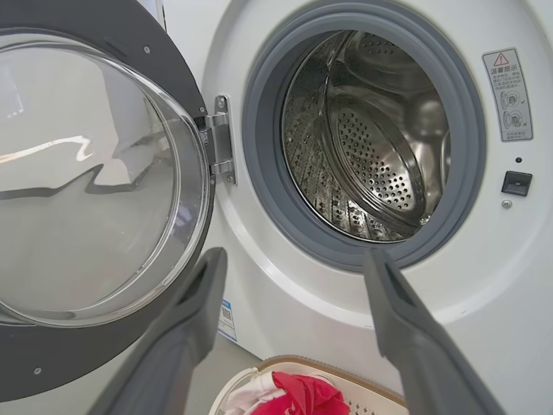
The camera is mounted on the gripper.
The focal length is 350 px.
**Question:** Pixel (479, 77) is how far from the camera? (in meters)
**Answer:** The camera is 0.332 meters from pixel (479, 77).

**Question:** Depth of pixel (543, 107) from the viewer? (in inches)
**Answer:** 12.0 inches from the camera.

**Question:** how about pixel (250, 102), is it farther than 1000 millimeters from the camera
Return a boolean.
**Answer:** false

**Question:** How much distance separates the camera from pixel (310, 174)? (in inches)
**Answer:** It's about 32.4 inches away.

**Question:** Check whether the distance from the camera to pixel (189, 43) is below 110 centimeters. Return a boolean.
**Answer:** true

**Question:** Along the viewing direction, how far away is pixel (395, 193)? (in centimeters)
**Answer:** Close to 82.7 centimeters.

